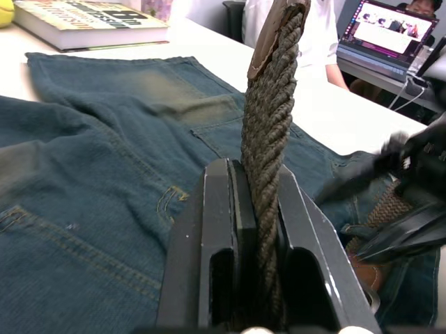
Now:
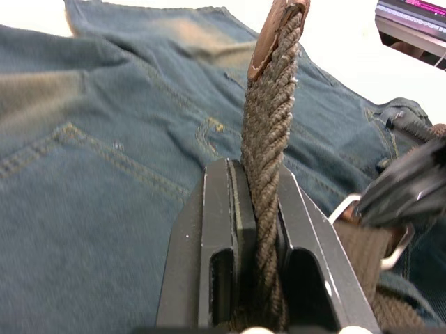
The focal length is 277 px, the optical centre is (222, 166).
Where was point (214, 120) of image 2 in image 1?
[178, 187]
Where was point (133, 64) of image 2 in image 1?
[94, 130]
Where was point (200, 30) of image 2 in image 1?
[168, 83]
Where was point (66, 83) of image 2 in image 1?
[18, 157]
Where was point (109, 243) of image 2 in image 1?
out of view
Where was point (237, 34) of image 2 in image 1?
[205, 85]
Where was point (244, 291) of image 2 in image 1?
on the gripper
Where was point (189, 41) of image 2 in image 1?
[155, 97]
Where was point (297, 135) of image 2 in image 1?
hidden
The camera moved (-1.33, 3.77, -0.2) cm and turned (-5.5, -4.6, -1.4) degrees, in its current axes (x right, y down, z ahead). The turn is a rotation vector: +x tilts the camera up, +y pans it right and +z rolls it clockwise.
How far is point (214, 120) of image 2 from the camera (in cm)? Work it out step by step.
Match in image 1: (178, 187)
Lens distortion: small
Without the rotation = (178, 187) rotated by (5.5, 4.6, 1.4) degrees = (200, 159)
Parallax in y = 159 - 120 = 39 px
Pixels from centre = 159 - 166 = -7 px
Depth = (focal length · move down - pixels from centre · move ahead) / parallax = (277 · 3.77 - (-7) · (-0.2)) / 39 = (1044.29 - 1.4) / 39 = 1042.89 / 39 = 26.7 cm
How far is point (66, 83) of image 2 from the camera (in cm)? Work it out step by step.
Match in image 1: (18, 157)
Lens distortion: small
Without the rotation = (18, 157) rotated by (5.5, 4.6, 1.4) degrees = (50, 127)
Parallax in y = 127 - 83 = 44 px
Pixels from centre = 127 - 166 = -39 px
Depth = (focal length · move down - pixels from centre · move ahead) / parallax = (277 · 3.77 - (-39) · (-0.2)) / 44 = (1044.29 - 7.8) / 44 = 1036.49 / 44 = 23.6 cm
